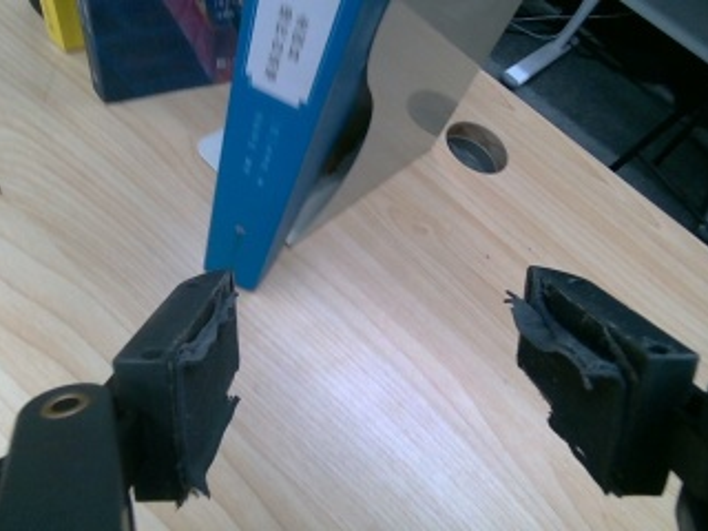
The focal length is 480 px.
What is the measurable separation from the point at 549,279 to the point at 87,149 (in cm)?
24.8

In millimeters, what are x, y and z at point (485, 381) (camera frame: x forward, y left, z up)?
(256, -69, -61)

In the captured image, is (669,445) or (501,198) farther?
(501,198)

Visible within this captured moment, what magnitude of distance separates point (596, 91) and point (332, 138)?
6.145 feet

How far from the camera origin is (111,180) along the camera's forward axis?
0.246 m

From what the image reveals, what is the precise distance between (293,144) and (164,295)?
0.379 ft

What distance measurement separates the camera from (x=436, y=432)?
233 mm

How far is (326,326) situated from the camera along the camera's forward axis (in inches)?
9.59

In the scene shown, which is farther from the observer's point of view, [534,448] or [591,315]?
[534,448]

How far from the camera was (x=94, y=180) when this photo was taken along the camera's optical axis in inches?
9.57

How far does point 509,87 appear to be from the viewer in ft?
5.137

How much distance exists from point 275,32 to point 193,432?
0.100m

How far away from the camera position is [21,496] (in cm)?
4.8

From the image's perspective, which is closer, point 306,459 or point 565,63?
point 306,459

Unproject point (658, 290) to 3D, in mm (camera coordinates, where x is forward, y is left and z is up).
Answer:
(332, -207, -17)

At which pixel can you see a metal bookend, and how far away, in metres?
(425, 76), 0.220 metres

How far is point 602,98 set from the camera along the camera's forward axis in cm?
172.7

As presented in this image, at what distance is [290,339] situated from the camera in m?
0.234
